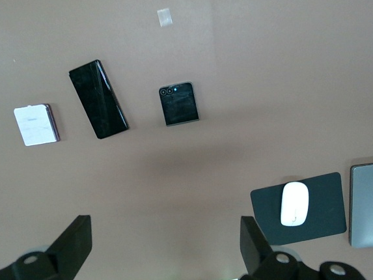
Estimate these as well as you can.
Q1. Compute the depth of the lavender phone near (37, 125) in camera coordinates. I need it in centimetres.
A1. 54.4 cm

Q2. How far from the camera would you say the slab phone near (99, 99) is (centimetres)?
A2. 53.5 cm

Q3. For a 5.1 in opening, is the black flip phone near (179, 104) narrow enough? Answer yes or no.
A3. Yes

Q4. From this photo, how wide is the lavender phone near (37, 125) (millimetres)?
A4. 80 mm

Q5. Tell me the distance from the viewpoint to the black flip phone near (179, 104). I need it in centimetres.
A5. 53.4 cm

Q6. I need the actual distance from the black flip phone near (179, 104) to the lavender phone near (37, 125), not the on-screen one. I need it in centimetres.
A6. 31.3 cm

